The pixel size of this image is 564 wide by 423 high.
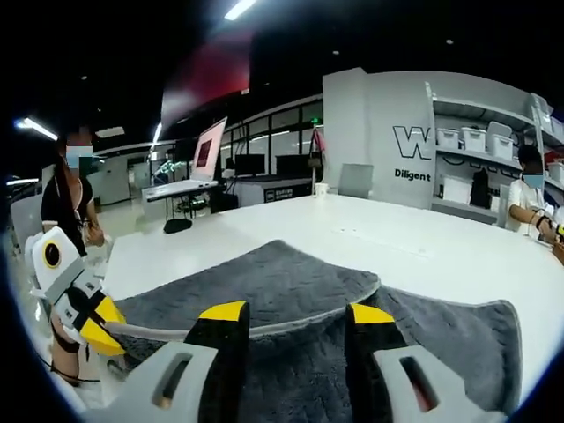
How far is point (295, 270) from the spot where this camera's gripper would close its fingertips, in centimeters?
17.1

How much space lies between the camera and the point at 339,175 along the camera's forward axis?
2628 mm

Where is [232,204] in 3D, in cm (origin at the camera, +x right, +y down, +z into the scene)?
(-87.8, -23.9, 262.9)

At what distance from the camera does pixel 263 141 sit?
4.50m

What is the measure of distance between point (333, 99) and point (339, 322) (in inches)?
118.55

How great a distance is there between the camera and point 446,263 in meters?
0.29

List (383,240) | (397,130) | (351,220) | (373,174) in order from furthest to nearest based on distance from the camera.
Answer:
(373,174)
(397,130)
(351,220)
(383,240)

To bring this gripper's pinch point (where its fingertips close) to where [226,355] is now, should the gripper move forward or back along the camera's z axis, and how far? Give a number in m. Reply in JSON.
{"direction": "back", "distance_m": 0.075}

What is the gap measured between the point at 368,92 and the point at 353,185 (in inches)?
58.94

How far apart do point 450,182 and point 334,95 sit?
6.768 feet

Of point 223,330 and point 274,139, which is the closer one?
point 223,330

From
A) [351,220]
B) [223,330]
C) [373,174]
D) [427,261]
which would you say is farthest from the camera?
[373,174]

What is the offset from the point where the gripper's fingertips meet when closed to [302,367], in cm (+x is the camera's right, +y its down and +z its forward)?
(-0.2, 8.0, 0.3)

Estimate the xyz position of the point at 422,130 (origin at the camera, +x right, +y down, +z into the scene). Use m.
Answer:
(1.756, -1.207, 1.845)

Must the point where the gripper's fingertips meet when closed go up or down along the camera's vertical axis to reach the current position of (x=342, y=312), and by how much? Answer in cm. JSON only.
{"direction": "down", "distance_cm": 5.4}

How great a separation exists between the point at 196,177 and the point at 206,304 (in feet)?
2.18

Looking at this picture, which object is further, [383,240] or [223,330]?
[383,240]

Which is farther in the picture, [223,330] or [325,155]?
[325,155]

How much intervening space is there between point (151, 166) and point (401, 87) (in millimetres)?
6191

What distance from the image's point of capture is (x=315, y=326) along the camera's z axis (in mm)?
179

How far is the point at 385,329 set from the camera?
0.07m

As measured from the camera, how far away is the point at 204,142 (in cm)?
71.5

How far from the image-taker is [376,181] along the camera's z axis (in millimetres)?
2496

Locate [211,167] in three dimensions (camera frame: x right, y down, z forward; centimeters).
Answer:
(-28.7, -18.8, 60.6)

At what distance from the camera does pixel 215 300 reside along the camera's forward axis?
0.717 ft

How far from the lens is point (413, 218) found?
642 millimetres

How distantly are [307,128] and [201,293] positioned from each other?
3995 millimetres
